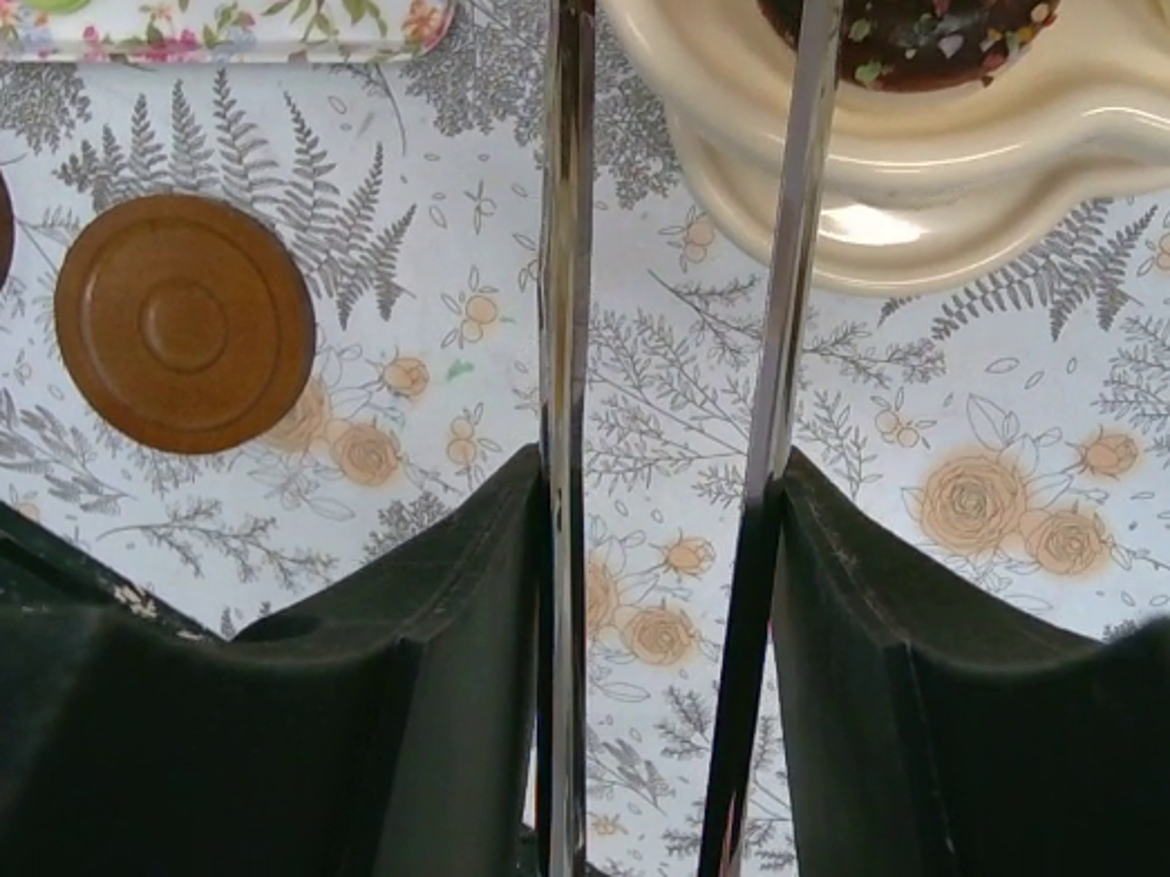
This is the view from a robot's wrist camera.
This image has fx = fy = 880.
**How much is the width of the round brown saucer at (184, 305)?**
Approx. 11.1 cm.

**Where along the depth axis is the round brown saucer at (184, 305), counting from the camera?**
Approx. 36.3 cm.

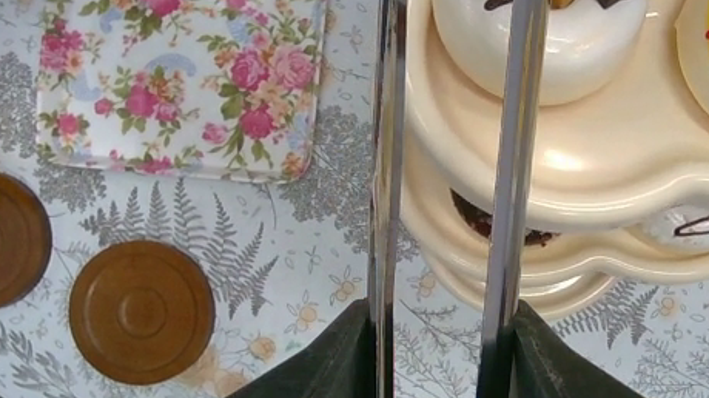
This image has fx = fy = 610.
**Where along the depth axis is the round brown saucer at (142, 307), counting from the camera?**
Approx. 45.7 cm.

